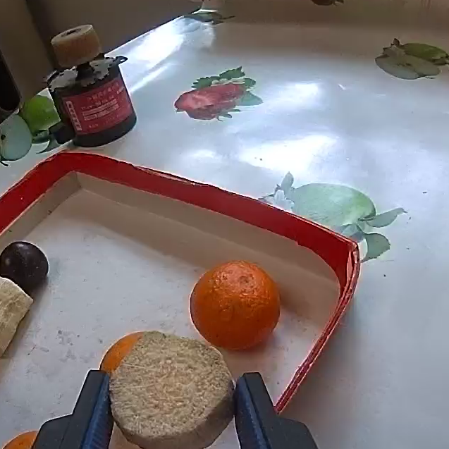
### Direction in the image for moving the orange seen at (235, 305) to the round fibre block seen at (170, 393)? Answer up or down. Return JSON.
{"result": "down"}

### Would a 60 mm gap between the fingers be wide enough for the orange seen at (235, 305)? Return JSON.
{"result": true}

